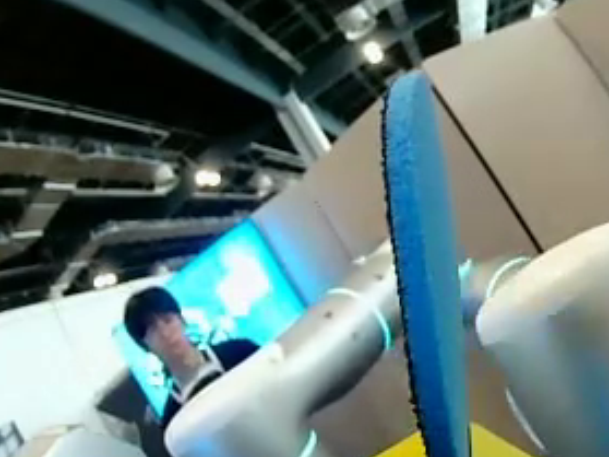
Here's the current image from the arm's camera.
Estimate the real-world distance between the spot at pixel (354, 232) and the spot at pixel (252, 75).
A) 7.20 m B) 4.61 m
B) 4.61 m

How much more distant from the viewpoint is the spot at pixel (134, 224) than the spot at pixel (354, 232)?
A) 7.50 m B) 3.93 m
B) 3.93 m

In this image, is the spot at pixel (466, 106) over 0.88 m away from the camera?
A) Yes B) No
A) Yes

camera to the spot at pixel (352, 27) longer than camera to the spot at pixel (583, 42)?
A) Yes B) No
A) Yes

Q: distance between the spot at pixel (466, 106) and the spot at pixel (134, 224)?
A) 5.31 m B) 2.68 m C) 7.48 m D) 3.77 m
A) 5.31 m

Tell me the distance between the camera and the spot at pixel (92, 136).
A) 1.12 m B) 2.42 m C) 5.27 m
C) 5.27 m

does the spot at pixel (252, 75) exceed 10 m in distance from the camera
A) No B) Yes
A) No

